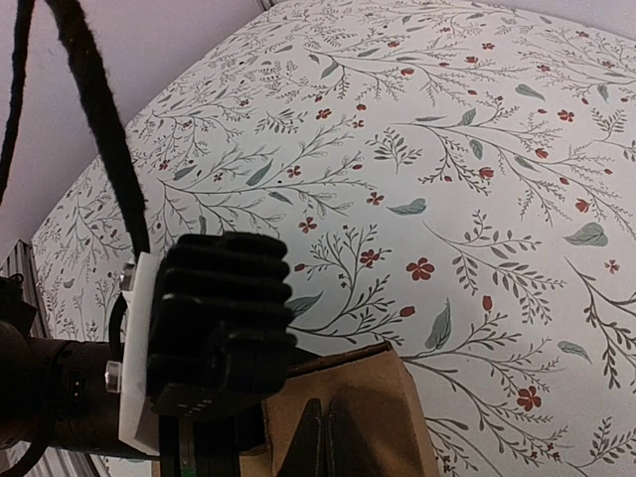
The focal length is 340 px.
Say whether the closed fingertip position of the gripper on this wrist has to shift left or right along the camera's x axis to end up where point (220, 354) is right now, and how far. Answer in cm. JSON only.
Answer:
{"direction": "left", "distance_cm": 1.7}

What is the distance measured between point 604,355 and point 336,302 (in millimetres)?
174

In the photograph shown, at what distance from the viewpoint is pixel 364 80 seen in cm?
34.2

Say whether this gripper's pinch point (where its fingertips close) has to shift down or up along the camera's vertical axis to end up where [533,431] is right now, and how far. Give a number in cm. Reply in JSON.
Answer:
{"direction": "down", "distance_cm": 5.1}

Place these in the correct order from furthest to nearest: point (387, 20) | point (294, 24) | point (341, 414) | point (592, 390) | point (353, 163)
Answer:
point (294, 24) > point (387, 20) > point (353, 163) > point (592, 390) > point (341, 414)

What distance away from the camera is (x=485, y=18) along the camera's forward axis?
1.159 ft

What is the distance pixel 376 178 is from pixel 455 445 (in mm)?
196

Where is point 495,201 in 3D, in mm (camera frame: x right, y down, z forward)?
(124, -25, 216)

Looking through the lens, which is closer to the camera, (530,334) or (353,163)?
(530,334)

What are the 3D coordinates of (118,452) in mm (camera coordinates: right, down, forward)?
(-87, 93, 108)

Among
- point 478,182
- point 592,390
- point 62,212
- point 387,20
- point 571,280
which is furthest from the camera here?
point 62,212

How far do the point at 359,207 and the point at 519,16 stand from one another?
1.230 feet

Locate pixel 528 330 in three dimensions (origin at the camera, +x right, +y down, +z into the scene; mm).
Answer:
(120, 54, 165)

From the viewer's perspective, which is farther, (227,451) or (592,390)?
(592,390)

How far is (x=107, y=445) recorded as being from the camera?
0.344 feet

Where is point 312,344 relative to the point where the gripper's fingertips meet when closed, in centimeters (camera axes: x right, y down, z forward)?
(-0.6, 1.5, 11.3)

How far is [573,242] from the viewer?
179 millimetres

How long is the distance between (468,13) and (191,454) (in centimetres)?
53.7

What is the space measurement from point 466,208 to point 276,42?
43.2cm

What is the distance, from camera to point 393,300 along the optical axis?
0.205 meters

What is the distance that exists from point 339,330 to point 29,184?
61.4cm

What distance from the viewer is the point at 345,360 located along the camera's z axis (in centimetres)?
10.7

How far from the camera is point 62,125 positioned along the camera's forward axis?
46.3 cm

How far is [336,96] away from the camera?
34.0 cm

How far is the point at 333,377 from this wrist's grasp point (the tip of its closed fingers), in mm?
13

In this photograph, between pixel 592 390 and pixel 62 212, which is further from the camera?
pixel 62 212

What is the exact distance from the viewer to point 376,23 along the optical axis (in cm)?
42.0
